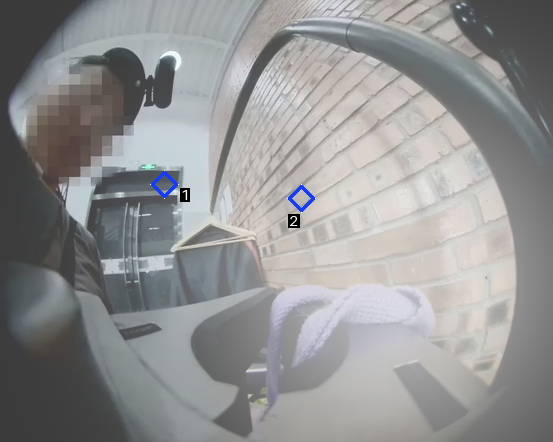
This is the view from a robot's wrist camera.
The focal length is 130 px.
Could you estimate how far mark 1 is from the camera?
~7.1 feet
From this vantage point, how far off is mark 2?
~1.3 feet
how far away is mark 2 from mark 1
~10.0 feet
